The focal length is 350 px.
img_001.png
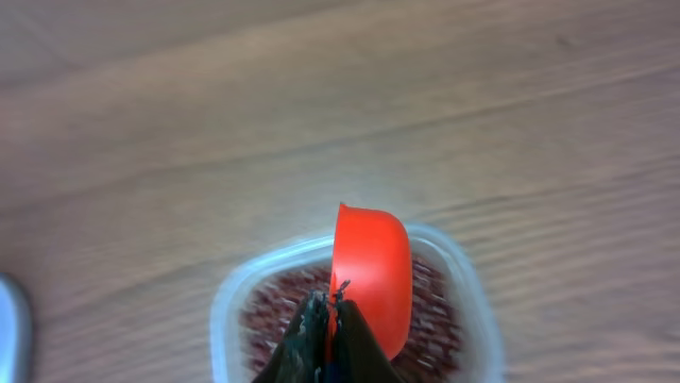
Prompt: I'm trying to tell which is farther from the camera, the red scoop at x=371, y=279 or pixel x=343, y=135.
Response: pixel x=343, y=135

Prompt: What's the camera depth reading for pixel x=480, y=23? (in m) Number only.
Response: 0.353

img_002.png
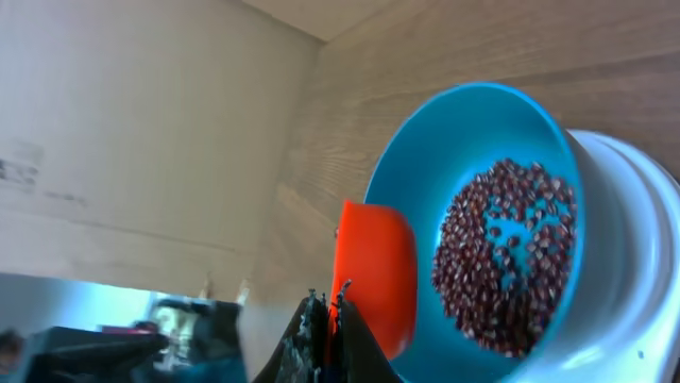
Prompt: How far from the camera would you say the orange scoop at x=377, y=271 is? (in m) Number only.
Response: 0.113

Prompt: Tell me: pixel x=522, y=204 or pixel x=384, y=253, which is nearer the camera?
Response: pixel x=384, y=253

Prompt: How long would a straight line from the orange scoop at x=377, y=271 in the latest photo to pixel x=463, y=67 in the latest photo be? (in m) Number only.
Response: 0.319

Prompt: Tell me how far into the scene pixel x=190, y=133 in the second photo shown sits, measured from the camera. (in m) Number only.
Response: 0.880

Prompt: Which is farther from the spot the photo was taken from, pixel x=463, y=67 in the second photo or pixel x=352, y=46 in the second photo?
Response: pixel x=352, y=46 in the second photo

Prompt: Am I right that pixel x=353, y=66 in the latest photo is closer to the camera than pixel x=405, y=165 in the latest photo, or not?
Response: no

